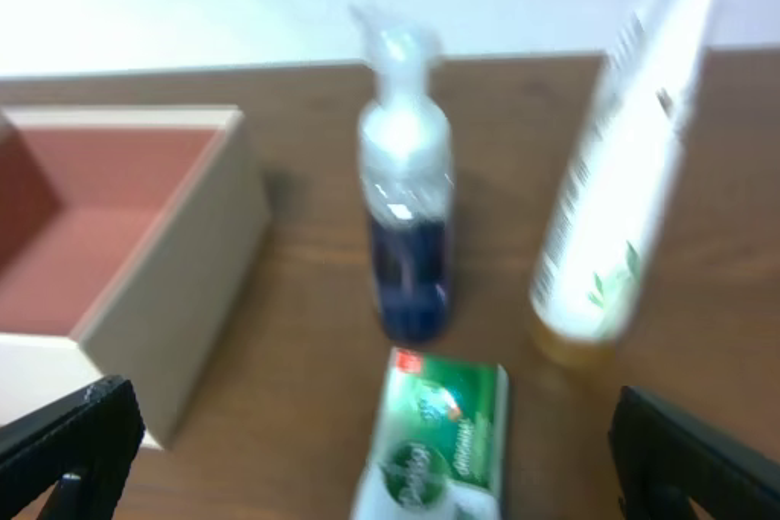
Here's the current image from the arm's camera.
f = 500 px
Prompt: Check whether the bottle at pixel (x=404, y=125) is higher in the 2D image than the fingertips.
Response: yes

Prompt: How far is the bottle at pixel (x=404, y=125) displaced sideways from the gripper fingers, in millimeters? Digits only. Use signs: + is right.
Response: +14

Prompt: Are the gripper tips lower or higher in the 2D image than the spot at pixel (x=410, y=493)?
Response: higher

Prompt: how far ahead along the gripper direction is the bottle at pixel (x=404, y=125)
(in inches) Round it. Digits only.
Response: 5

